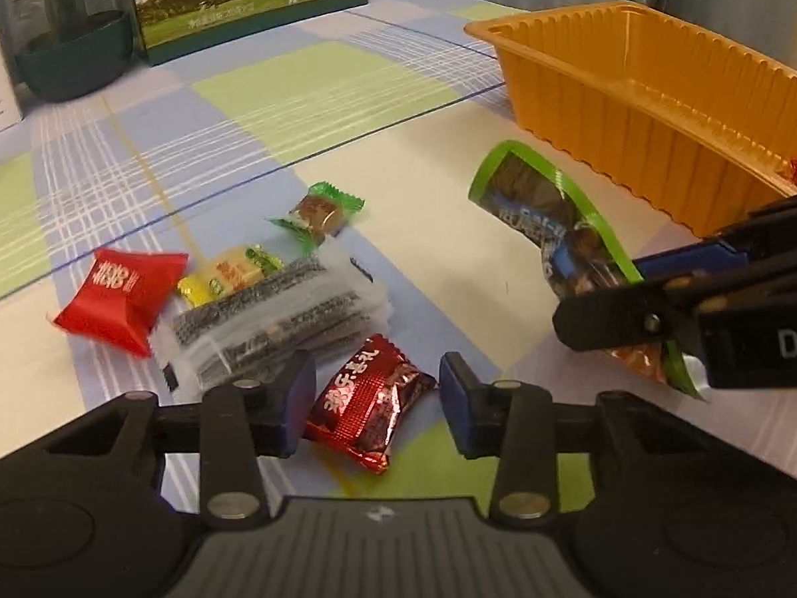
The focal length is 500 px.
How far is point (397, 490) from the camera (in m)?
0.146
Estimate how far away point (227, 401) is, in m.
0.090
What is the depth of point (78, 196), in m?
0.274
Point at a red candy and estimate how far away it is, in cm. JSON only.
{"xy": [369, 401], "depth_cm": 15.5}
